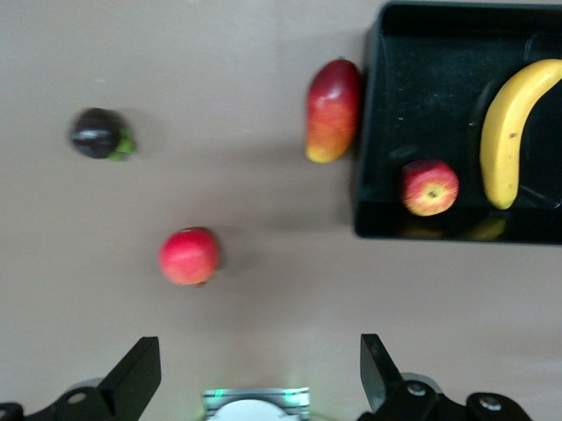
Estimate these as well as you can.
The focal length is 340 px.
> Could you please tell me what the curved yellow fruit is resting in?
The banana is resting in the black tray.
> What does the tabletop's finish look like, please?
A smooth, plain, light-coloured surface
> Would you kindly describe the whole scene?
Several pieces of fruit and a dark purple item with a green top are spread over a pale surface, with some of the fruit in a dark container at the upper right. Black gripper parts reach in from the bottom edge, with a pale device between them.
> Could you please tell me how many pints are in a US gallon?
There are eight US pints in one US gallon.
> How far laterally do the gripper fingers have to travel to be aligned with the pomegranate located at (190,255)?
Maybe 0.116 meters left.
